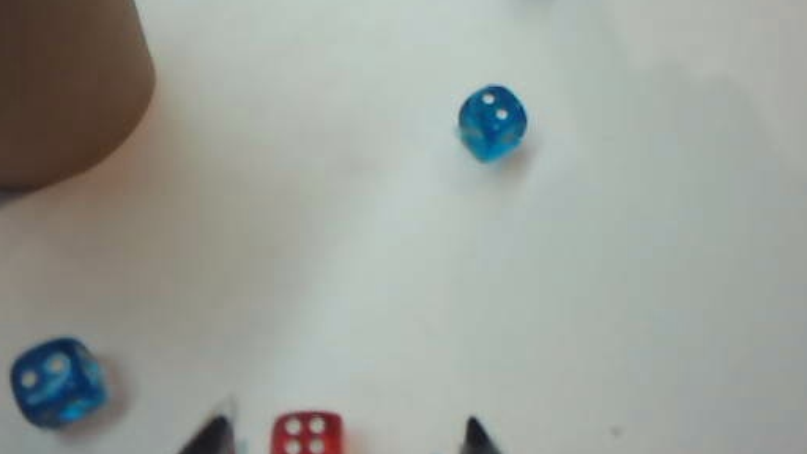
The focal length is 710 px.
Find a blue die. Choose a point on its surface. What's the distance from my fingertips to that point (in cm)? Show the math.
Where the fingertips would meet: at (343, 446), depth ≈ 9.5 cm
Blue die: at (59, 387), depth ≈ 12.3 cm
Forward = object depth - fingertip depth = 12.3 - 9.5 = 2.8 cm
Right of the fingertips ≈ -5.2 cm
Down from the fingertips ≈ 0.1 cm
Total distance = √(forward² + right² + down²) = √(2.8² + (-5.2)² + 0.1²) = 5.9 cm
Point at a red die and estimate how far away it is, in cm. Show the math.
Location: (308, 440)
Edge pixels: (270, 453), (342, 453)
Span in the image = 342 - 270 = 72 px
Real span ≈ 1.2 cm
Depth = focal length × real span / span in the image = 710 × 1.2 / 72 = 11.8 cm
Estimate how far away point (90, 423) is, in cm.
13.1
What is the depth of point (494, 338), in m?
0.140
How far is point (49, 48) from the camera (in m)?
0.128
